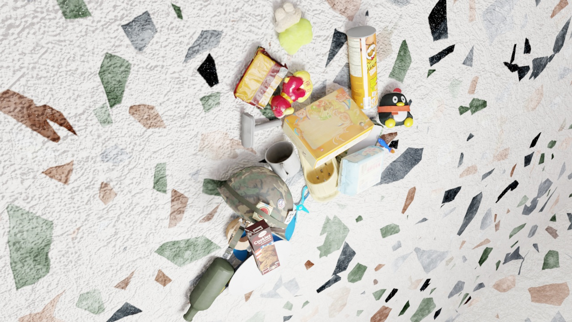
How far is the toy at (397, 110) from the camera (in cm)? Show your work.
Edge pixels: (395, 88), (395, 126)
Real size parallel to the image plane ~ 11.6 cm
Size in pixels = 126 - 88 = 38 px
Focal length ~ 410 px
Distance = focal length * real size / size in pixels = 410 * 11.6 / 38 = 125.2 cm
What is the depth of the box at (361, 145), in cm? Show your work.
Edge pixels: (338, 168), (382, 126)
Real size parallel to the image plane ~ 19.0 cm
Size in pixels = sqrt((382 - 338)**2 + (168 - 126)**2) = 61 px
Distance = focal length * real size / size in pixels = 410 * 19.0 / 61 = 127.7 cm
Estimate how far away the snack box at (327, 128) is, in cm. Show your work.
Edge pixels: (294, 145), (358, 107)
Real size parallel to the image plane ~ 20.0 cm
Size in pixels = sqrt((358 - 294)**2 + (145 - 107)**2) = 74 px
Distance = focal length * real size / size in pixels = 410 * 20.0 / 74 = 110.8 cm
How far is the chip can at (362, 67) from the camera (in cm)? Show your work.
Edge pixels: (360, 25), (367, 109)
Real size parallel to the image plane ~ 22.8 cm
Size in pixels = sqrt((367 - 360)**2 + (109 - 25)**2) = 84 px
Distance = focal length * real size / size in pixels = 410 * 22.8 / 84 = 111.3 cm
